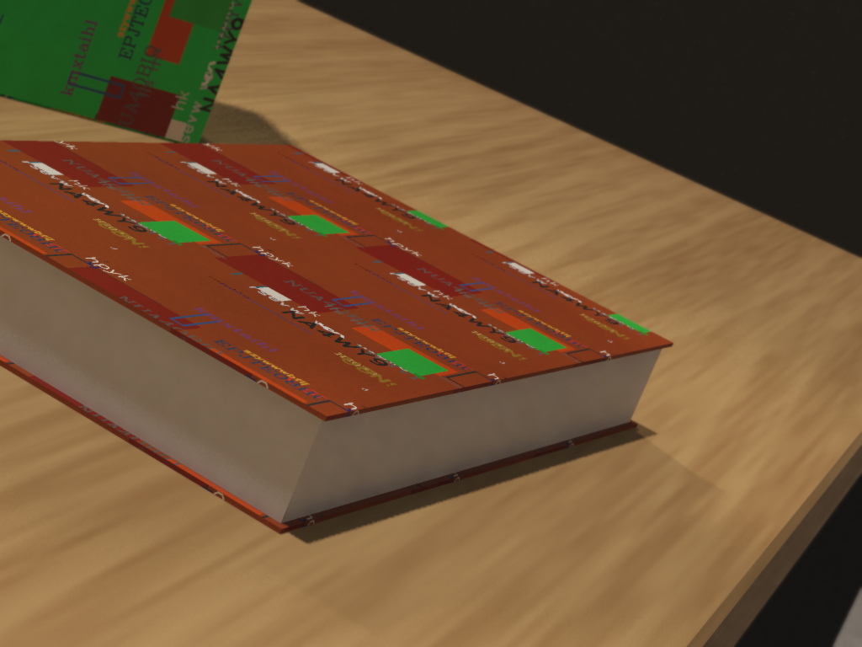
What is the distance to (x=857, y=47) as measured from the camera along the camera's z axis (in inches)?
36.15

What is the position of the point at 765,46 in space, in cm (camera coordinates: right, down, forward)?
(14.3, -11.8, 93.1)

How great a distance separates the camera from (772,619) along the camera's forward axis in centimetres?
96.1

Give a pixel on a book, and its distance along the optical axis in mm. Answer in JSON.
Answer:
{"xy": [292, 326], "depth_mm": 421}

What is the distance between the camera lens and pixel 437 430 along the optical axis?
0.430 metres

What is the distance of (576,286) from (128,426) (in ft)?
0.929

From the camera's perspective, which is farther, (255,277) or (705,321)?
(705,321)

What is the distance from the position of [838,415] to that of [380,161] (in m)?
0.182

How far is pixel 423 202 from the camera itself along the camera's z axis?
0.692m

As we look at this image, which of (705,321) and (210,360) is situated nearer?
(210,360)

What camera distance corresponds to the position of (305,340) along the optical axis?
41.6 centimetres

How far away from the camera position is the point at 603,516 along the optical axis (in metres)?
0.463

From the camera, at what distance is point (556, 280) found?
661 mm

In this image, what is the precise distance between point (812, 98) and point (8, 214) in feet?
1.866

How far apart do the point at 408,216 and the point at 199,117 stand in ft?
0.357

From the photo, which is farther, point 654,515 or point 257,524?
point 654,515

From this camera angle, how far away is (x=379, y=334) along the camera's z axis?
43.9cm

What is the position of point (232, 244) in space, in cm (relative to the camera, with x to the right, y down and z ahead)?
(-4.2, -1.7, 46.1)
